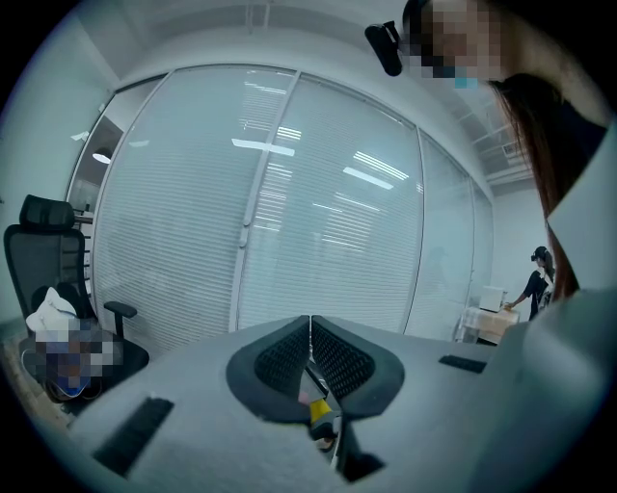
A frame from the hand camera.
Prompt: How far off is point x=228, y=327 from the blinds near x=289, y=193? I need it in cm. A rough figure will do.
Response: 73 cm

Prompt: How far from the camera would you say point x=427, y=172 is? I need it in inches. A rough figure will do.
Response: 35 in

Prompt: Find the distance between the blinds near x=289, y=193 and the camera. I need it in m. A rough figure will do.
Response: 0.67 m

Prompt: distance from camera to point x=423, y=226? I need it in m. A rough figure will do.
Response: 0.87 m

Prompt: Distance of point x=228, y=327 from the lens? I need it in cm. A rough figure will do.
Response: 60 cm

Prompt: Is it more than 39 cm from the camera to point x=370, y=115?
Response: yes

